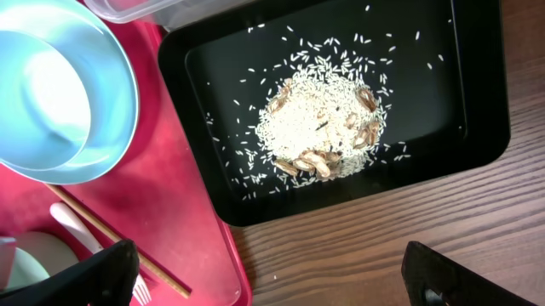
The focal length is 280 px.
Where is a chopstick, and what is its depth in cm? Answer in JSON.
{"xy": [66, 198], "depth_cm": 30.7}
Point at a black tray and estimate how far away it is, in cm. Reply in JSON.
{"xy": [449, 113], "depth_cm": 26.7}
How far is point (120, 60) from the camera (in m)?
0.26
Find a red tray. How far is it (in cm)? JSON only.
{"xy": [148, 199], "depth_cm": 30.7}
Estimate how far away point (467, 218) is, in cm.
30.0
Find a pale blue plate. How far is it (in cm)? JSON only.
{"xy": [57, 20], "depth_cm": 25.1}
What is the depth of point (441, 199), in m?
0.29
